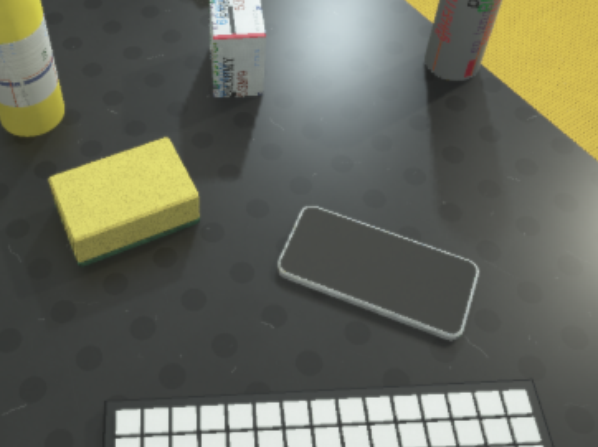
The spot at pixel (483, 38) has a depth from the camera of 73.4 centimeters.
The camera sees the spot at pixel (75, 32) at a depth of 78.4 centimeters.
The distance between the lens and the spot at pixel (83, 423) is 56.7 centimeters.
Between the spot at pixel (483, 38) and the spot at pixel (37, 32), the distance is 39.6 centimeters.
The depth of the spot at pixel (157, 442) is 54.7 centimeters.
Taking depth into account, the spot at pixel (157, 442) and the spot at pixel (351, 291) are 18.4 centimeters apart.
A string stretched from the spot at pixel (75, 32) to the spot at pixel (147, 25) would measure 7.4 centimeters.
Of the spot at pixel (37, 32) and the spot at pixel (147, 25), the one in front from the camera's view is the spot at pixel (37, 32).
